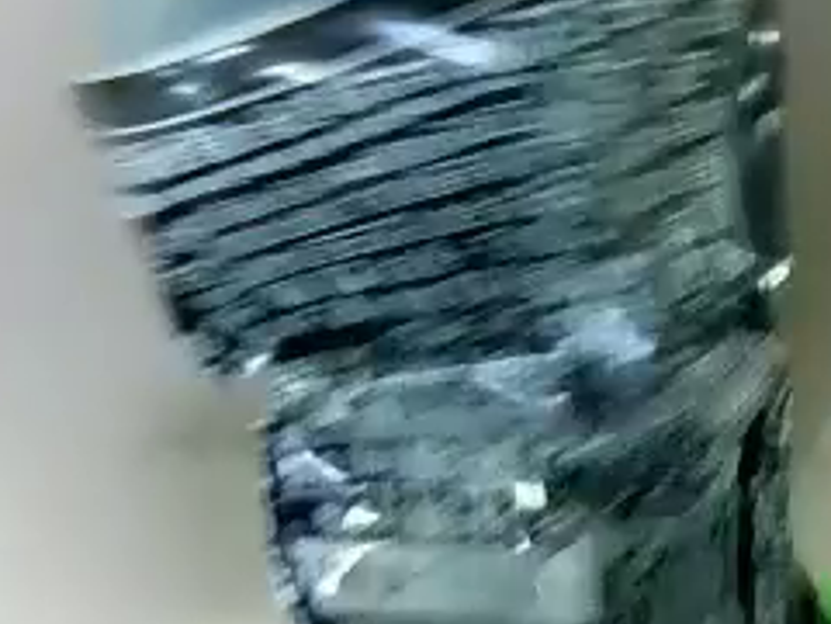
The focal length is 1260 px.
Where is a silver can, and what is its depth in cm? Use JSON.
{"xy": [500, 480], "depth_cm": 9.2}
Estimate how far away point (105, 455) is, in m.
0.15
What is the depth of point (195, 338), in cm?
9.2
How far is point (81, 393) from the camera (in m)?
0.14
